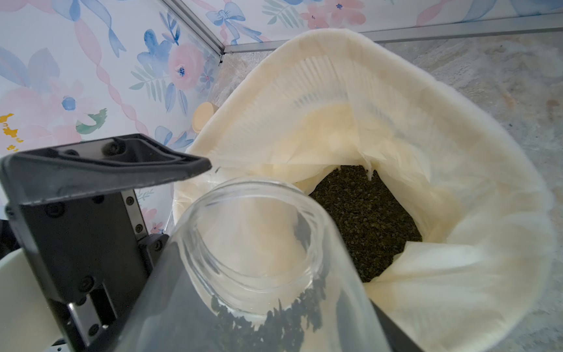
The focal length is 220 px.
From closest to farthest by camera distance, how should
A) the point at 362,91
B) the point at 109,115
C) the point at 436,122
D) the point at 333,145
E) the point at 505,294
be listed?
the point at 505,294 < the point at 436,122 < the point at 362,91 < the point at 333,145 < the point at 109,115

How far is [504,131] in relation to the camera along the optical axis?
0.131m

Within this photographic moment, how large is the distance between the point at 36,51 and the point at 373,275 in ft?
2.563

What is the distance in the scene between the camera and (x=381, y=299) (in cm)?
20.8

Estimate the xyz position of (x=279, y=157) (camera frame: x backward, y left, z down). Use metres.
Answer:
(-0.326, 0.006, -0.025)

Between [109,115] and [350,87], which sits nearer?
[350,87]

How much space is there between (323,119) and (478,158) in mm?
195

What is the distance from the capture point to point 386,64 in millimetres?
170

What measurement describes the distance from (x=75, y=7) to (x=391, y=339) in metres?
0.751

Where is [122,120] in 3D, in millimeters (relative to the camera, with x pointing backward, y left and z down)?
(-580, 456, -148)

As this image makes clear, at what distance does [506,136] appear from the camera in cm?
12.9

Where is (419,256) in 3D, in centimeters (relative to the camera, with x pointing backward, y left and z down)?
(-19.4, -11.2, 6.2)

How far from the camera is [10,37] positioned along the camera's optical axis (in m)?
0.379

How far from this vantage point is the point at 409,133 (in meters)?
0.215

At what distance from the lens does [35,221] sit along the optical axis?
90 mm

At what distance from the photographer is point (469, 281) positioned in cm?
13.8

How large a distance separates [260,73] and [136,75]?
562mm

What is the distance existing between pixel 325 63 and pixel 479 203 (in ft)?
0.525

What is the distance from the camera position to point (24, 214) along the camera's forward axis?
8.7 centimetres

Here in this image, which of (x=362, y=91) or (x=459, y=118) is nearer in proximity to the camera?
(x=459, y=118)

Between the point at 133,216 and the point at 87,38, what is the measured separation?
60.8cm

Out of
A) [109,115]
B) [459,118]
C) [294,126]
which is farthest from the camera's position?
[109,115]

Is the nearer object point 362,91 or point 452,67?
point 362,91
